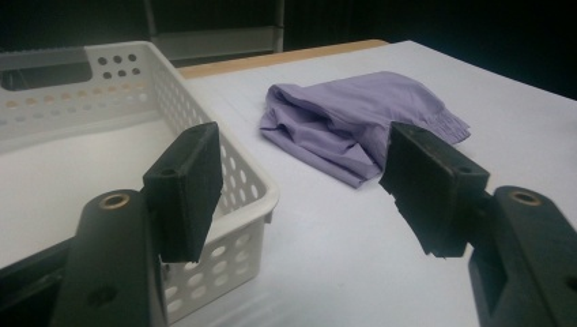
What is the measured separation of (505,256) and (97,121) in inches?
15.27

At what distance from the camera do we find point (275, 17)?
1.823m

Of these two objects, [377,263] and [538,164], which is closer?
[377,263]

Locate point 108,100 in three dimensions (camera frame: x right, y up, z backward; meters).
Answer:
(-0.206, 0.072, -0.334)

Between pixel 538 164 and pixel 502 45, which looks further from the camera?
pixel 502 45

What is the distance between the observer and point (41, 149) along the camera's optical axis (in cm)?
29.8

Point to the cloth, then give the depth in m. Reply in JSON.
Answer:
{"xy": [354, 126], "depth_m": 0.317}

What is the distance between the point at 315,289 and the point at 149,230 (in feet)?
0.537

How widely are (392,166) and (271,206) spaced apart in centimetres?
6.6

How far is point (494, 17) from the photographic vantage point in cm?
77.5

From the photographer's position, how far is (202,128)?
0.100 m

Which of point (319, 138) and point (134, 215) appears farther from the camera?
point (319, 138)

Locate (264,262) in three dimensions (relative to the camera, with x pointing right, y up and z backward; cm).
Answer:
(-1.8, -7.2, -21.7)

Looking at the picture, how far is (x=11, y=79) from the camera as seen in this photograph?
0.291 metres

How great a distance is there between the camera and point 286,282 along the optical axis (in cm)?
20.7

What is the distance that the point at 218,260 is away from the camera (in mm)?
164

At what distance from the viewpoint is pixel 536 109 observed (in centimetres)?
47.3

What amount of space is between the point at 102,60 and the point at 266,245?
0.873ft
